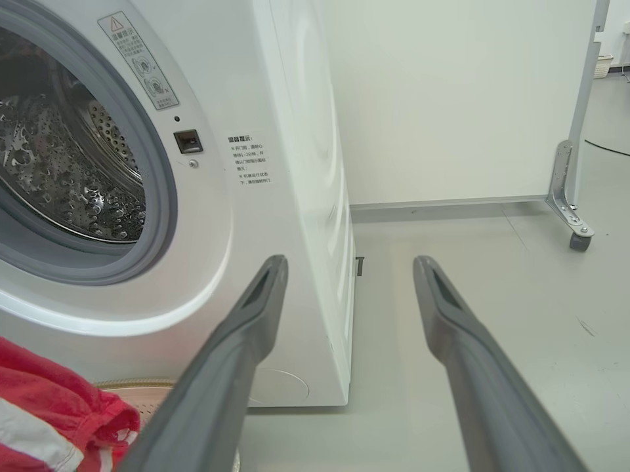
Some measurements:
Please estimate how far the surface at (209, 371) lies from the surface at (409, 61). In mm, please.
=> ~789 mm
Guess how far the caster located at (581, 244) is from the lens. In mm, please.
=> ~719 mm
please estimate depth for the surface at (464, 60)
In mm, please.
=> ~677 mm
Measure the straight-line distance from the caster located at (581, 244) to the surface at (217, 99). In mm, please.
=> ~857 mm
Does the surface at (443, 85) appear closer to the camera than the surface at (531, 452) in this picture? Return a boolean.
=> false
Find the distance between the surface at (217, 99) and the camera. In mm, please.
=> ~255 mm
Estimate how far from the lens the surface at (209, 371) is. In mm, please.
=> ~67 mm
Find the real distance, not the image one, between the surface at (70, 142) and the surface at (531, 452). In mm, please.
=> ~798 mm
